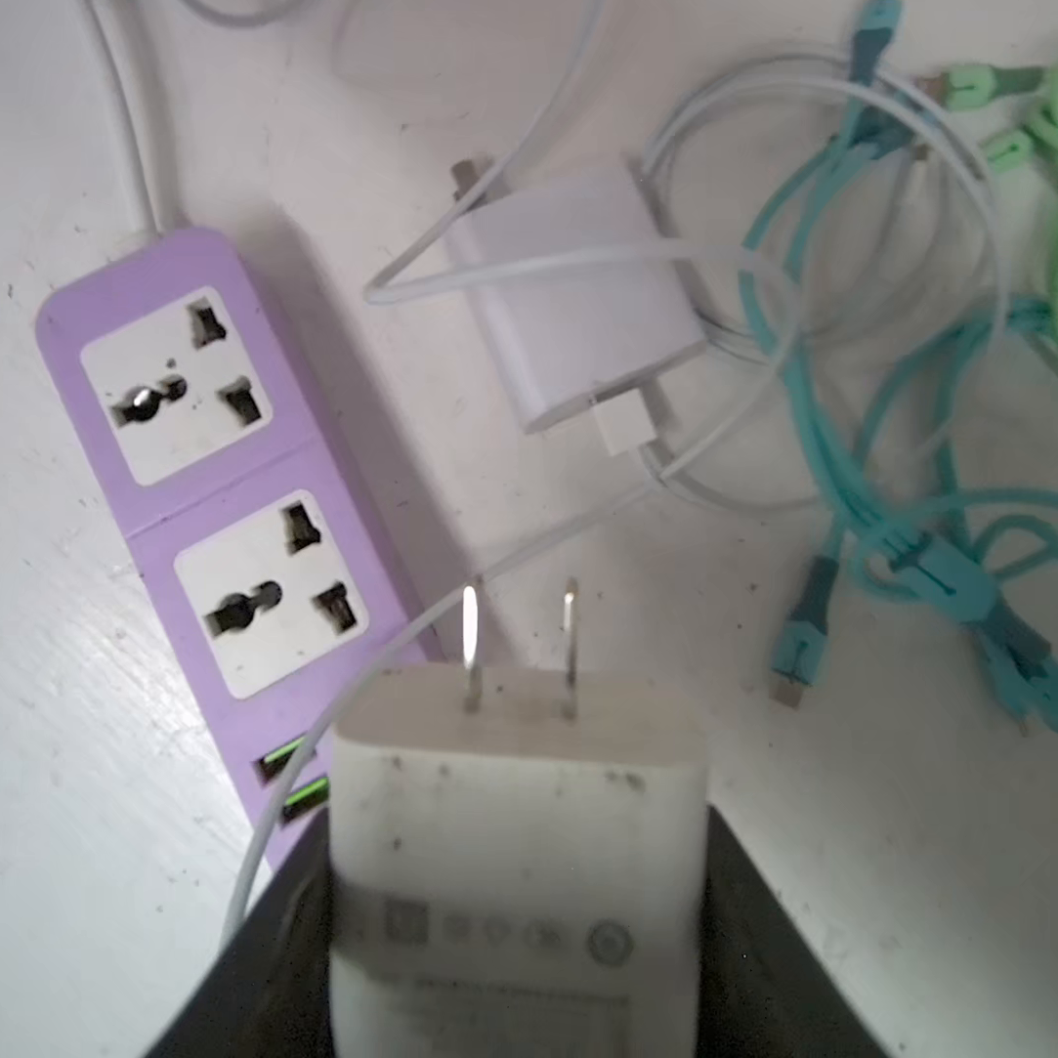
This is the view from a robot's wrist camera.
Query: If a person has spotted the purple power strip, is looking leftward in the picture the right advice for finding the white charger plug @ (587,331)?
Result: no
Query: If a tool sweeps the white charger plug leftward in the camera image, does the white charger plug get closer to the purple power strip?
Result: yes
